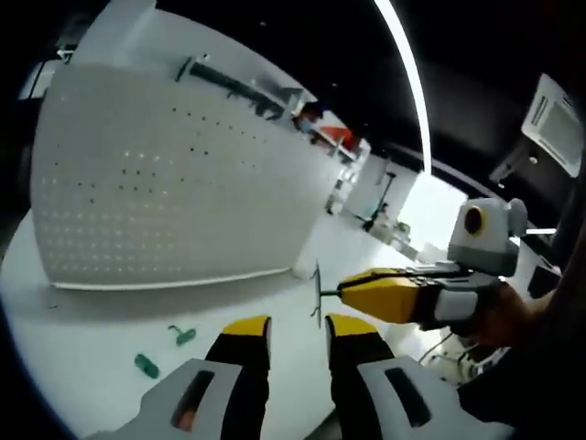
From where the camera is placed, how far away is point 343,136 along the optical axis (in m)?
4.232

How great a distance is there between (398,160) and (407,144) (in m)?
1.203

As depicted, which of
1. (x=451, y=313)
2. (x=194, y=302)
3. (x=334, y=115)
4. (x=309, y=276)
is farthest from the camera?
(x=334, y=115)

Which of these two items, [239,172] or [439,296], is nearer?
[439,296]

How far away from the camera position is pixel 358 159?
4.708 meters

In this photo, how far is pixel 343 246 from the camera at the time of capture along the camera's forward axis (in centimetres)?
114.9

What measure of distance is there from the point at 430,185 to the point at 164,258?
19.540ft

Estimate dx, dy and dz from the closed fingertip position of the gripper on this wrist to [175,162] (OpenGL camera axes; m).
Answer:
(-0.183, 0.145, -0.125)

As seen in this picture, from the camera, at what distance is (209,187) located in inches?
12.36

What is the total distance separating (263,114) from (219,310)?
10.168 feet

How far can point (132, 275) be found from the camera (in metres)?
0.265

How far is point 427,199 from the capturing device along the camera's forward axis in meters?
4.518

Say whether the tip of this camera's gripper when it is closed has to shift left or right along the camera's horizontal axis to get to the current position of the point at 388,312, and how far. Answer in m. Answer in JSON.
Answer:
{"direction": "right", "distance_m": 0.061}

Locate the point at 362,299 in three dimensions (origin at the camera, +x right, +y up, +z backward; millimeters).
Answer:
(41, -46, -109)

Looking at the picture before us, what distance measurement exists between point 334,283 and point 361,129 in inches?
180.74

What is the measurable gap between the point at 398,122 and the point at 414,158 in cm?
211.4

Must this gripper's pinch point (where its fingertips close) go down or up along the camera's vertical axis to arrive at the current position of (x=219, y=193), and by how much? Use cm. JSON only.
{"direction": "up", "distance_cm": 10.6}

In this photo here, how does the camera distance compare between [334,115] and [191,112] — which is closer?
[191,112]

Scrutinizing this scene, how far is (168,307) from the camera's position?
291 mm

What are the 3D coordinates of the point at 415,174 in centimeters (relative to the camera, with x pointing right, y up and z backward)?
(347.8, 143.4, -475.5)

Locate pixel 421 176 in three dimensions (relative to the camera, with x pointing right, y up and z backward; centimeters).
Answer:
(363.4, 137.0, -463.6)

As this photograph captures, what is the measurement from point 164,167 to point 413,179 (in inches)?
233.08

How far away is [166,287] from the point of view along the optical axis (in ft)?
1.076

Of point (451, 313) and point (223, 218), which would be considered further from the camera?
point (223, 218)

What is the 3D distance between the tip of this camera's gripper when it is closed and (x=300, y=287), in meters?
0.468

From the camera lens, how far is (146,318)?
9.36 inches

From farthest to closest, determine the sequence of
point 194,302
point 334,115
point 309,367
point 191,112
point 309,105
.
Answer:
point 334,115 → point 309,105 → point 194,302 → point 309,367 → point 191,112
